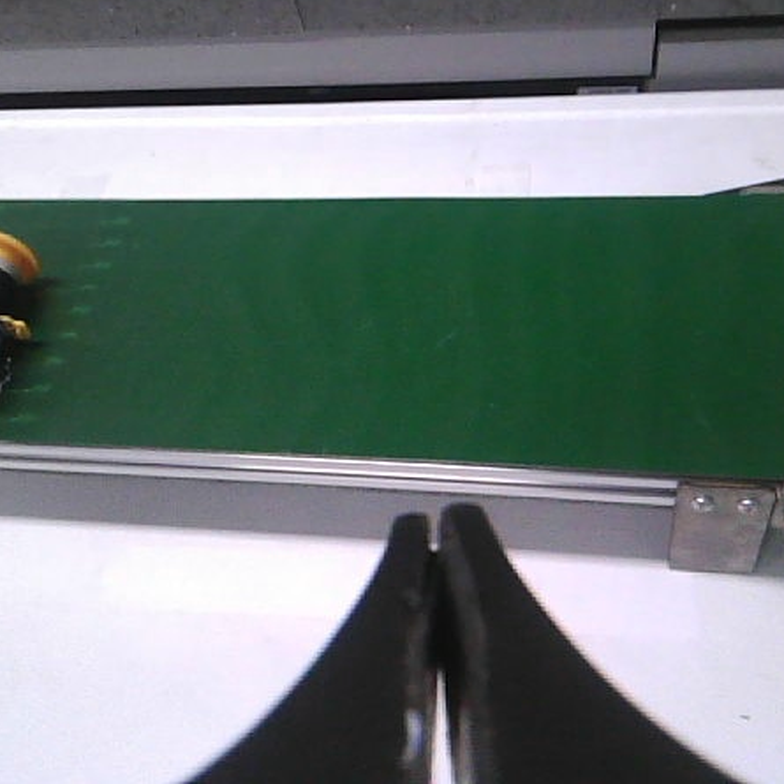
how far in front of the tool tip is the metal bracket at (721,520), along the approach
Use inches. Answer in a sentence. That'd be 6.7 inches.
In this wrist-cam shot, is the metal bracket at (721,520) on the left or the right side of the fingers? Answer in a sentence. I'm going with right.
